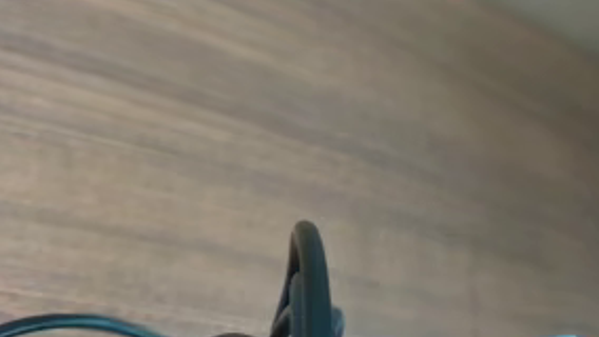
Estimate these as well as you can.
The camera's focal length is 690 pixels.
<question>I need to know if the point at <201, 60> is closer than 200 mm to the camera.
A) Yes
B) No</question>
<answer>B)</answer>
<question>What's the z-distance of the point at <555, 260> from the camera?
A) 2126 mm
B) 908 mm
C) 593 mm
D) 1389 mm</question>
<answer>C)</answer>
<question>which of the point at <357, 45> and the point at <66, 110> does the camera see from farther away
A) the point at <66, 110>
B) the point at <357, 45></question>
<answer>B)</answer>
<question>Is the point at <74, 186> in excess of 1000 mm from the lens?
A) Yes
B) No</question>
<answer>B)</answer>
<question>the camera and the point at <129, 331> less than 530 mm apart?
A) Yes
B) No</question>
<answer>A)</answer>
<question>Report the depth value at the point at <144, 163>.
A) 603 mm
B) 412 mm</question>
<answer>B)</answer>
